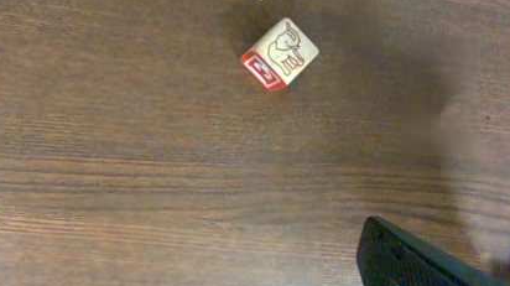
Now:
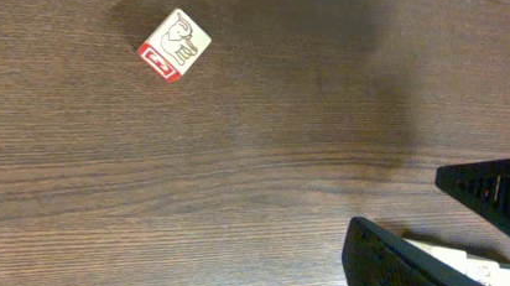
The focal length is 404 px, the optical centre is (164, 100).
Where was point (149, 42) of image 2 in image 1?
[255, 50]
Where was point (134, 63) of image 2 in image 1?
[236, 70]
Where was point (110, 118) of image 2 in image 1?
[209, 122]
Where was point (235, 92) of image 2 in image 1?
[337, 106]
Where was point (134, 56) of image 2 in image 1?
[237, 63]
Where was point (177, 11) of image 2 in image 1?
[286, 21]
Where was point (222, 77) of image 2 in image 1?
[324, 90]
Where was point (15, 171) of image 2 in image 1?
[117, 165]
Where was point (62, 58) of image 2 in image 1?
[167, 61]
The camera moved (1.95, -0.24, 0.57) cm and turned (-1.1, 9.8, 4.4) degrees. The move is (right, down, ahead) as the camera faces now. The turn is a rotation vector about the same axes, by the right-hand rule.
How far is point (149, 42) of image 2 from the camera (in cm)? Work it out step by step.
In image 1: (255, 50)
Lens distortion: small
Without the rotation = (255, 50) rotated by (1.1, -9.8, -4.4) degrees = (180, 39)
Shift in x = 180 - 149 = 31 px
Pixels from centre = 180 - 164 = 16 px
Depth = (focal length * move right - pixels from centre * move ahead) / shift = (404 * 1.95 - 16 * 0.57) / 31 = (787.8 - 9.12) / 31 = 778.68 / 31 = 25.1 cm
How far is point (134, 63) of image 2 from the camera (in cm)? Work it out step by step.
In image 1: (236, 70)
Lens distortion: small
Without the rotation = (236, 70) rotated by (1.1, -9.8, -4.4) degrees = (164, 60)
Shift in x = 164 - 134 = 30 px
Pixels from centre = 164 - 164 = 0 px
Depth = (focal length * move right - pixels from centre * move ahead) / shift = (404 * 1.95 - 0 * 0.57) / 30 = (787.8 - 0) / 30 = 787.8 / 30 = 26.3 cm
